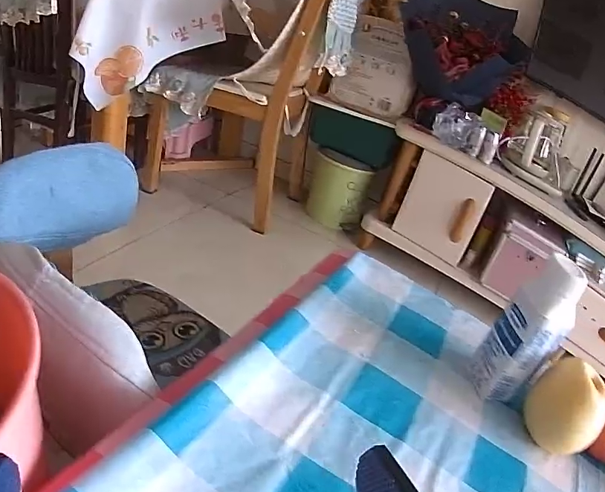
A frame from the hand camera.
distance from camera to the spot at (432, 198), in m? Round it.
Approx. 1.37 m.
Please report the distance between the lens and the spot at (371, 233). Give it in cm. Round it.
Approx. 149 cm.
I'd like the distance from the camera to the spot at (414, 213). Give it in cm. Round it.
Approx. 141 cm.
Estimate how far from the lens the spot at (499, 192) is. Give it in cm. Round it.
Approx. 133 cm.
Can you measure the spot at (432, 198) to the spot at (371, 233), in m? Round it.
Approx. 0.24 m.
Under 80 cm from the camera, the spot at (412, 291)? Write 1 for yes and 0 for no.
1
